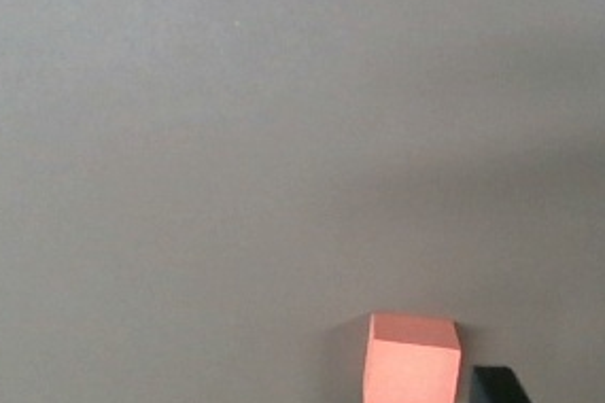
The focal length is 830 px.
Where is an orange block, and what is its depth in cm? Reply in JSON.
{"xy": [412, 363], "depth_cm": 58.5}
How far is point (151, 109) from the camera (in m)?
0.643
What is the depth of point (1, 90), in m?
0.653
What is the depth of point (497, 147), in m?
0.620
